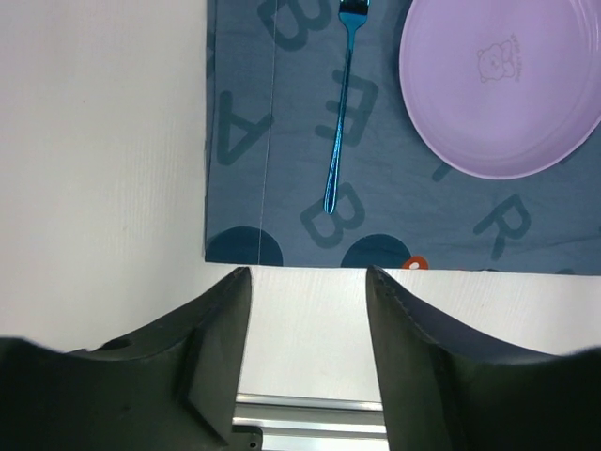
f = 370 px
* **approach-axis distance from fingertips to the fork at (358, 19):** 24.2 centimetres
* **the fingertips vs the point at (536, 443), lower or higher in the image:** higher
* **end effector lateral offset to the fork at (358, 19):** 4.0 centimetres right
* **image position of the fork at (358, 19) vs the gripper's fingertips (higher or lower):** higher
